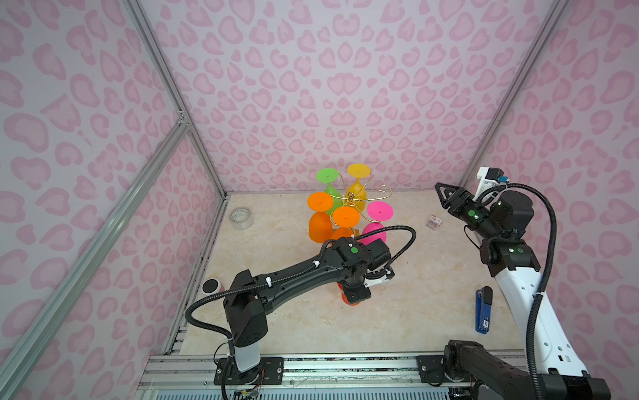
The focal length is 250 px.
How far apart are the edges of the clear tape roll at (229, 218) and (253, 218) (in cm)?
11.4
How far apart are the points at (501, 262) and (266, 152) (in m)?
0.93
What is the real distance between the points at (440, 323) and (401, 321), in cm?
13.2
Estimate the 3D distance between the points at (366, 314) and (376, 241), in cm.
36.8
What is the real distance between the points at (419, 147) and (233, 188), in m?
0.91
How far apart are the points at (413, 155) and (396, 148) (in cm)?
9.1
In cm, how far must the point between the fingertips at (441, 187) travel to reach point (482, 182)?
10.9
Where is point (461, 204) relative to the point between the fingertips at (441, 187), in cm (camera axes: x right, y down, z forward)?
0.5, 5.2, -9.7
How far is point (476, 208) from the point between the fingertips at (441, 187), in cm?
12.4
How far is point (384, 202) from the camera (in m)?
0.73
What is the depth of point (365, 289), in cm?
66.8
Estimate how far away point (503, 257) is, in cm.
49.4
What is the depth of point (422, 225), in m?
1.10
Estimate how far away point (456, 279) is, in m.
0.94
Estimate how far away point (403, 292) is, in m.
0.91
